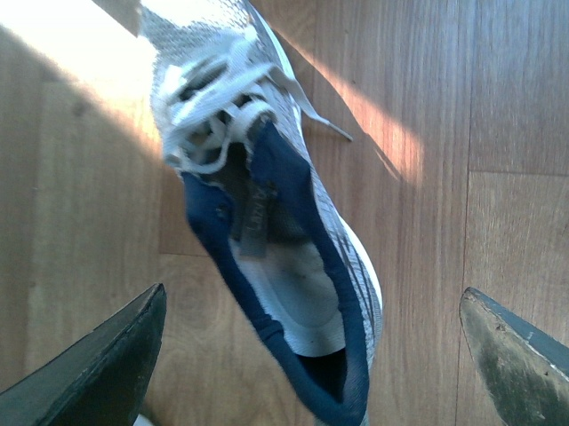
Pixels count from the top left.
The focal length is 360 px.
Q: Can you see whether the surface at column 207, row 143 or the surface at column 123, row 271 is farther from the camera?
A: the surface at column 123, row 271
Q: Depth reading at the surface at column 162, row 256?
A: 0.264 m
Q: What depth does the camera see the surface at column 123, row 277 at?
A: 0.267 m
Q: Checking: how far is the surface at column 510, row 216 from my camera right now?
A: 0.234 m
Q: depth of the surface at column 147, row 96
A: 0.266 m
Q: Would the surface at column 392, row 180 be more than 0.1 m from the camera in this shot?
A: yep
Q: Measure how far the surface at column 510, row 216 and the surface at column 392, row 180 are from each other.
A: 0.081 m
